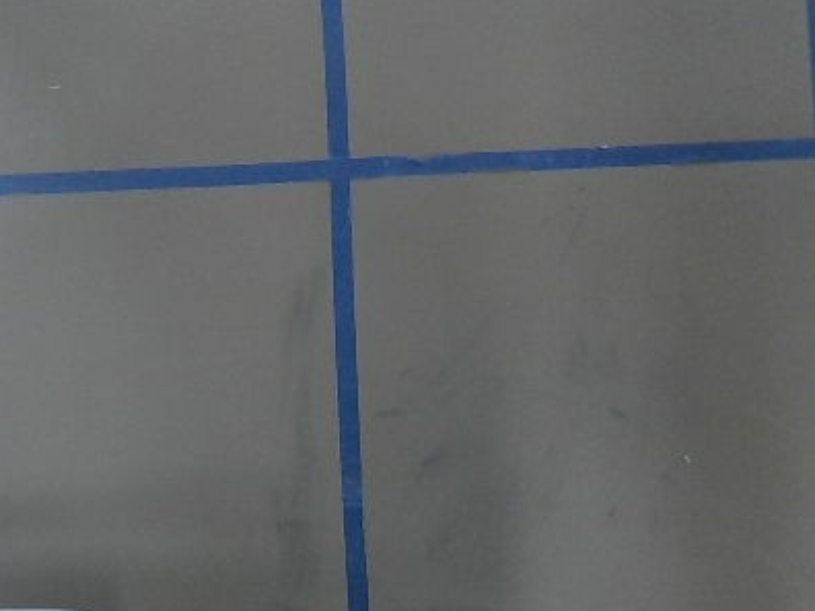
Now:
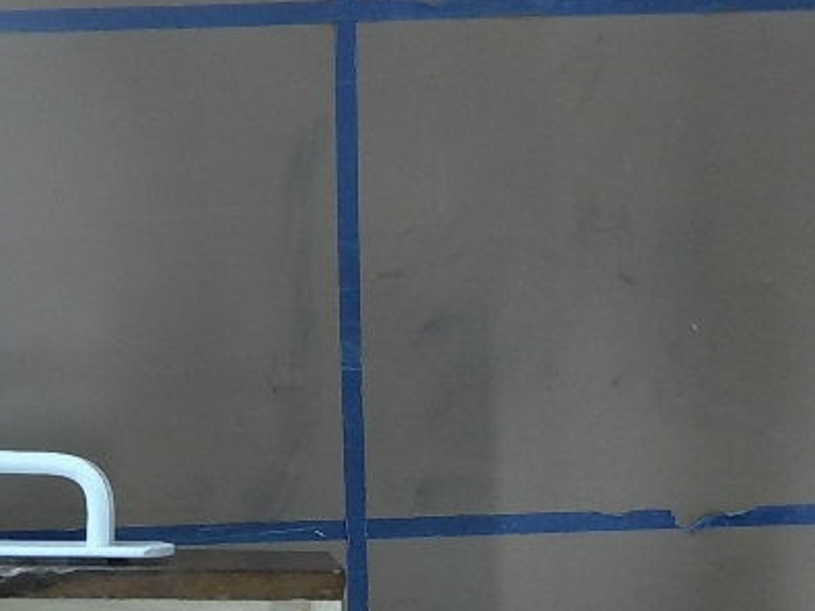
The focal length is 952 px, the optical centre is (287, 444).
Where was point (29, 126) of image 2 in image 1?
[40, 279]
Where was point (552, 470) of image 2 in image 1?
[553, 600]
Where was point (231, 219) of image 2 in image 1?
[233, 362]
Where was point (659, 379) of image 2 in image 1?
[654, 509]
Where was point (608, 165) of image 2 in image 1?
[594, 306]
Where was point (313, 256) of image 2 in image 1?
[313, 396]
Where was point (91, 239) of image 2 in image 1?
[99, 384]
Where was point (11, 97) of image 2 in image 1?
[23, 253]
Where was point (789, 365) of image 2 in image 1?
[781, 493]
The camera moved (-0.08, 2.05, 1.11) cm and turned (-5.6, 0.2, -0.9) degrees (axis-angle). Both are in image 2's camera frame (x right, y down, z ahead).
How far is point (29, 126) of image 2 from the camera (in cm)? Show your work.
Match in image 1: (40, 279)
Lens distortion: small
Corrected for the turn = (40, 279) rotated by (5.6, -0.2, 0.9) degrees = (34, 177)
Disparity in y = 177 − 126 = 51 px
Pixels from centre = 177 − 444 = -267 px
Depth = (focal length × move down − pixels from centre × move ahead) ÷ disparity = (952 × 2.05 − (-267) × 1.11) ÷ 51 = (1951.6 − (-296.37)) ÷ 51 = 2247.97 ÷ 51 = 44.1 cm
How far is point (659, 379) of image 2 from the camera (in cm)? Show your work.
Match in image 1: (654, 509)
Lens distortion: small
Corrected for the turn = (654, 509) rotated by (5.6, -0.2, 0.9) degrees = (649, 422)
Disparity in y = 422 − 379 = 43 px
Pixels from centre = 422 − 444 = -22 px
Depth = (focal length × move down − pixels from centre × move ahead) ÷ disparity = (952 × 2.05 − (-22) × 1.11) ÷ 43 = (1951.6 − (-24.42)) ÷ 43 = 1976.02 ÷ 43 = 46.0 cm
